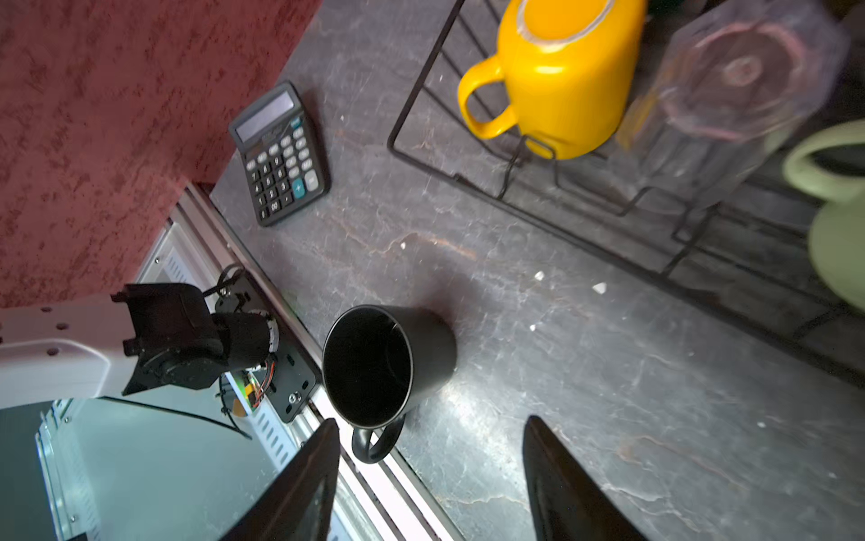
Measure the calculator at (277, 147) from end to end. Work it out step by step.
Real size ≈ 14.8 cm
Opposite edges: (261, 96), (297, 210)
Apparent size = √((297 − 261)² + (210 − 96)²) = 120 px
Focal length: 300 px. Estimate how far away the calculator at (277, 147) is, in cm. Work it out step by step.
Distance = focal length × real size ÷ apparent size = 300 × 14.8 ÷ 120 = 37.0 cm
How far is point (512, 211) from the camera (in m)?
0.288
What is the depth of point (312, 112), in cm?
41.7
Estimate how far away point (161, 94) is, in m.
0.425
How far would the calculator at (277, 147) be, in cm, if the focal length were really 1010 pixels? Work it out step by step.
Distance = focal length × real size ÷ apparent size = 1010 × 14.8 ÷ 120 = 124.6 cm
